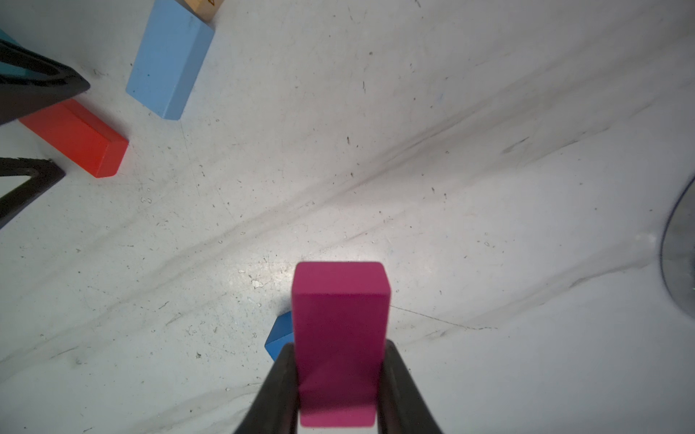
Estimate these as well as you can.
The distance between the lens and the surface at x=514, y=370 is 0.21 meters.
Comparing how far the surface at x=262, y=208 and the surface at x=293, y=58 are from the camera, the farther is the surface at x=262, y=208.
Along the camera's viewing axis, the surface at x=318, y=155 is 0.18 meters out.
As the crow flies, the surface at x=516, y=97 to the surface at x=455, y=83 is 0.04 meters.
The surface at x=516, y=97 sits 0.16 meters from the camera.
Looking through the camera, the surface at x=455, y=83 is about 0.17 meters away.
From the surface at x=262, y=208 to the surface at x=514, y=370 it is 0.25 meters.
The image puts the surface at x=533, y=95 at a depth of 0.16 meters.
